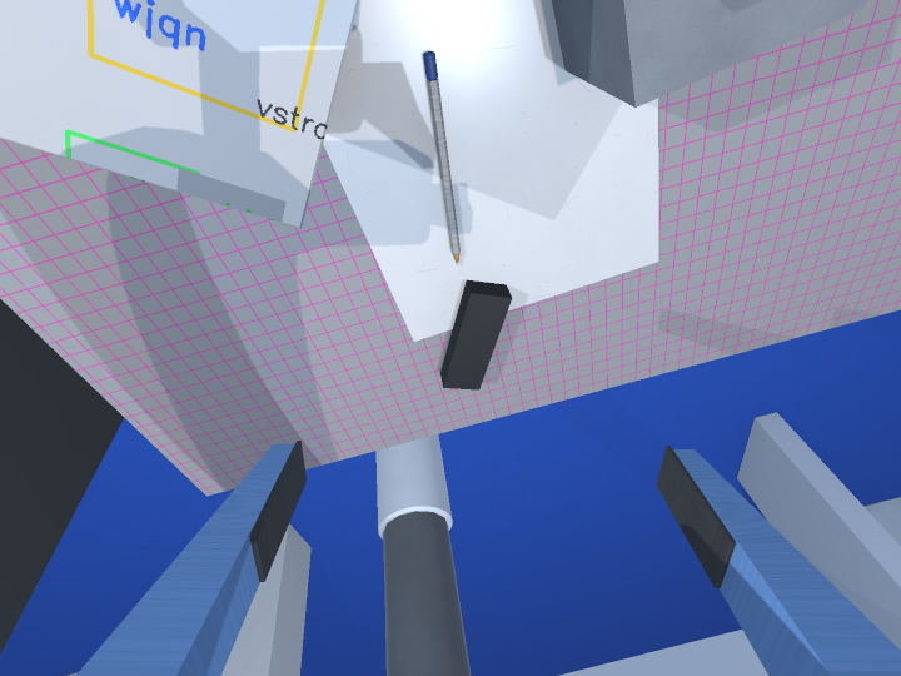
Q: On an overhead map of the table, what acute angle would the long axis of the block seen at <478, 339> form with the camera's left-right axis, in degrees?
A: 77
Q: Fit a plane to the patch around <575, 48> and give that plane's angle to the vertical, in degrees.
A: 0
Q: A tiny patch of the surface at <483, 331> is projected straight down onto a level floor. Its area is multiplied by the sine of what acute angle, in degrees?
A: 90
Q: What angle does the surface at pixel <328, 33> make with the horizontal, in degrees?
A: 0
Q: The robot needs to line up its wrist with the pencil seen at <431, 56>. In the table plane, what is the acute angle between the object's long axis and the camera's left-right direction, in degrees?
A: 83
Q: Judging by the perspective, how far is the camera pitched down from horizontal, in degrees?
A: 51
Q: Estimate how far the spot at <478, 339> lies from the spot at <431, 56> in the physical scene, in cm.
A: 21
